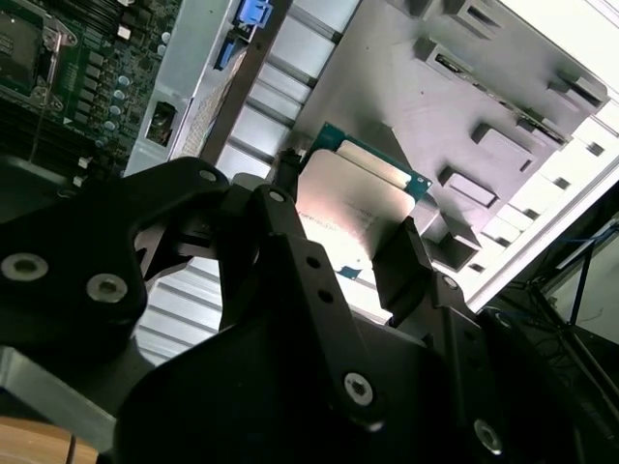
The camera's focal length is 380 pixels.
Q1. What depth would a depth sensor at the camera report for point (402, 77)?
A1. around 31.1cm

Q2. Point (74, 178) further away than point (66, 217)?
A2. yes

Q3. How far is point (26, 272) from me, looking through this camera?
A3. around 6.2cm

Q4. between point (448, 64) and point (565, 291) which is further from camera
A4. point (565, 291)

